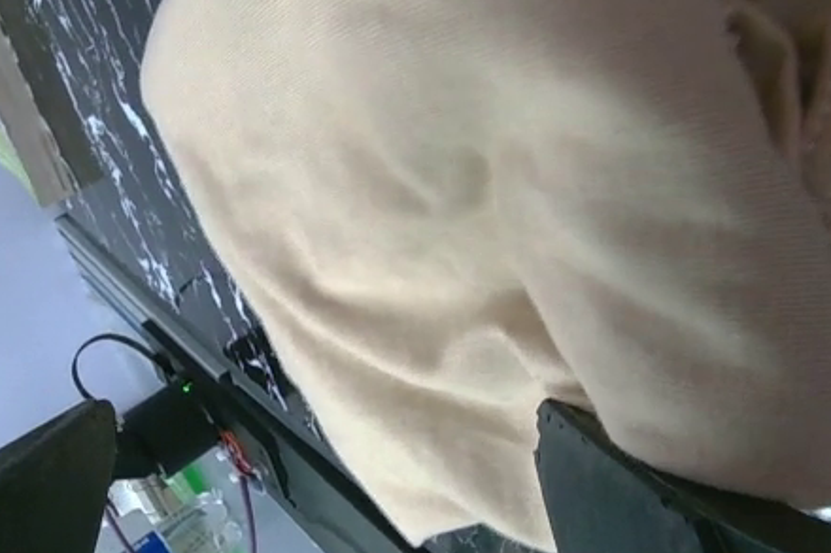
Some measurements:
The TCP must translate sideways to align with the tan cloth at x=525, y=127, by 3 cm right.
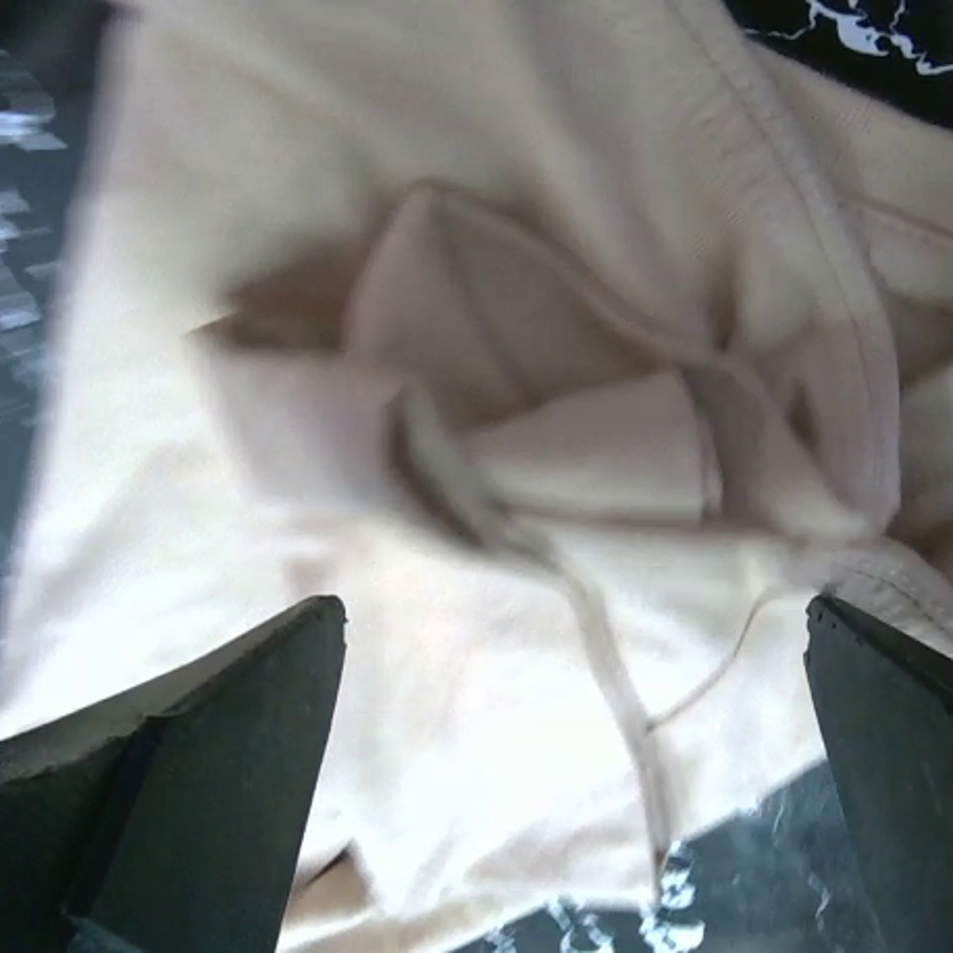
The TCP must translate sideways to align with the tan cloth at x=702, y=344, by 2 cm right.
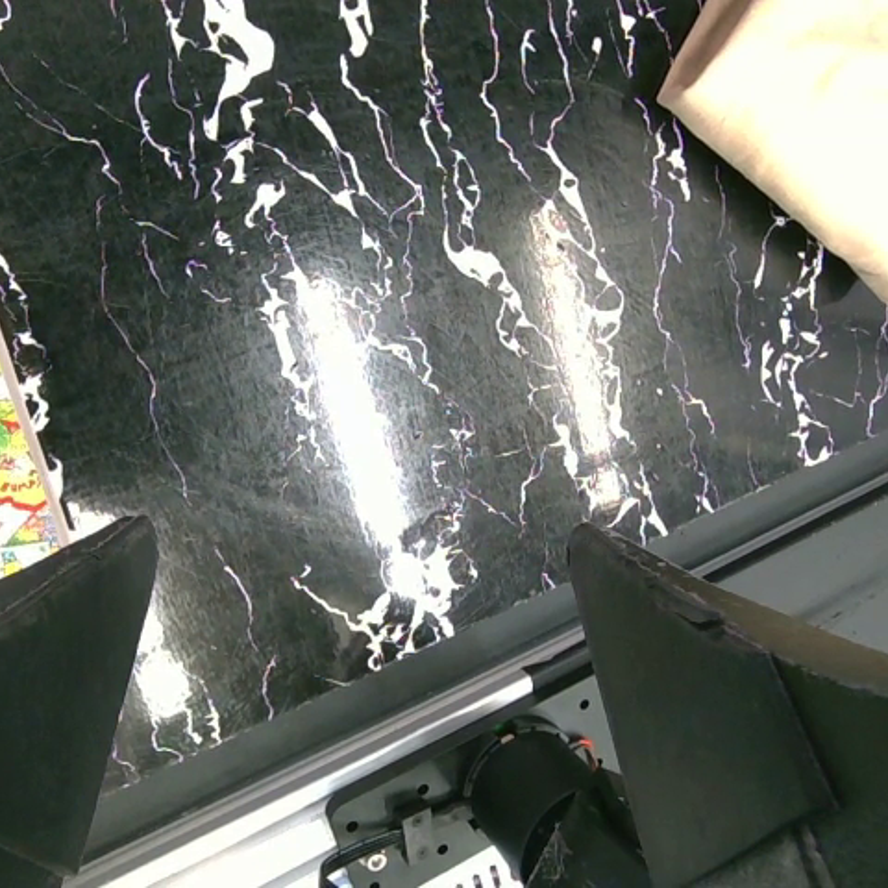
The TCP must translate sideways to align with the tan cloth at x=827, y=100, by 22 cm right.
